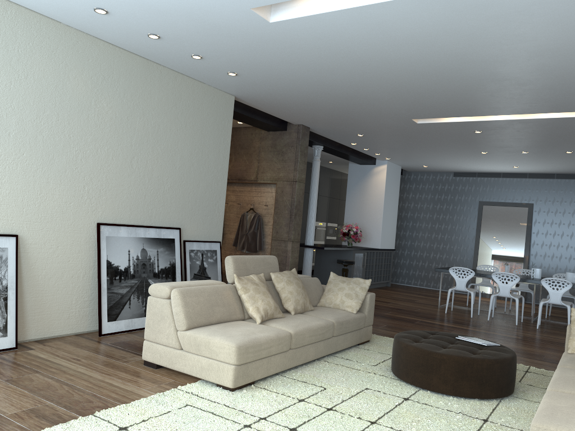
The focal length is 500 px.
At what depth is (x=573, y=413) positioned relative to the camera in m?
2.72

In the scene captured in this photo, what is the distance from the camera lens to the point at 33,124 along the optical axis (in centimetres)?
452

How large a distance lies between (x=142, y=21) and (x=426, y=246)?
9.98m

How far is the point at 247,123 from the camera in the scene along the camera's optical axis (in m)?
8.18

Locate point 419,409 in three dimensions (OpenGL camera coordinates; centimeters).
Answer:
(97, -142, -365)

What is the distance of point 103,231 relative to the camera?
518 centimetres

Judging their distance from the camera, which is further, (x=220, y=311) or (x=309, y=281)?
(x=309, y=281)

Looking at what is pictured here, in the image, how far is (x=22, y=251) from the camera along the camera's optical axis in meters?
4.51

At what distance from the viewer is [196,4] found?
158 inches

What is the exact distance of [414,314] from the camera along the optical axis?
823 centimetres

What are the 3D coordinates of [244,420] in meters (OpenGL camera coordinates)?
(-0.27, -1.30, -3.16)

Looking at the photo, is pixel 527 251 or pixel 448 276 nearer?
pixel 527 251

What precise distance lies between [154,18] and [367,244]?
328 inches

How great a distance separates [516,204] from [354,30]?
29.3 feet

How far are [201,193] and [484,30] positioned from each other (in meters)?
3.81

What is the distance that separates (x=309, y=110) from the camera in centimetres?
731

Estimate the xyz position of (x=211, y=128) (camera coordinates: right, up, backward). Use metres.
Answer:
(-0.99, 1.14, -6.52)

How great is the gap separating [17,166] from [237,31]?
91.1 inches

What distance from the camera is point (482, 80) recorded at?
5.29m

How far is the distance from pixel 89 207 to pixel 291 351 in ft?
8.27

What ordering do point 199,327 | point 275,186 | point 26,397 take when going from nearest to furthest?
point 26,397
point 199,327
point 275,186

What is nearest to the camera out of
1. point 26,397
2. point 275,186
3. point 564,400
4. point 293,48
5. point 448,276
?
point 564,400

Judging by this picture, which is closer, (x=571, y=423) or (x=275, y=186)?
(x=571, y=423)
